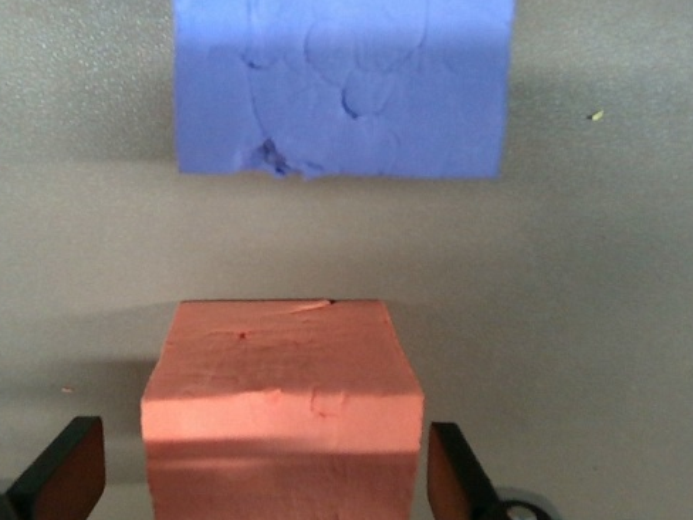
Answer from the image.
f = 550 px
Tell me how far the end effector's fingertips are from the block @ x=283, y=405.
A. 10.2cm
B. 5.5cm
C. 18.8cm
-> B.
